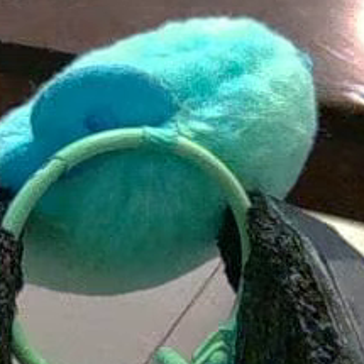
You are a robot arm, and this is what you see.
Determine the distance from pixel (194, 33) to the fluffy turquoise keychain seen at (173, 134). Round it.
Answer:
2 cm
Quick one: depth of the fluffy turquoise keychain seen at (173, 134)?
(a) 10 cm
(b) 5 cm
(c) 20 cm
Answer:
(a) 10 cm
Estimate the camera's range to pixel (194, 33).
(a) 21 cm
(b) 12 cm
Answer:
(b) 12 cm
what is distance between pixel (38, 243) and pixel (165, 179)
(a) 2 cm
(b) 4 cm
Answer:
(a) 2 cm
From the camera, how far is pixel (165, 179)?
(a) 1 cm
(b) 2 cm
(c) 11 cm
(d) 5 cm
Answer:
(c) 11 cm
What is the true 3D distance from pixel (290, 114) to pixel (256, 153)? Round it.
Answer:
1 cm
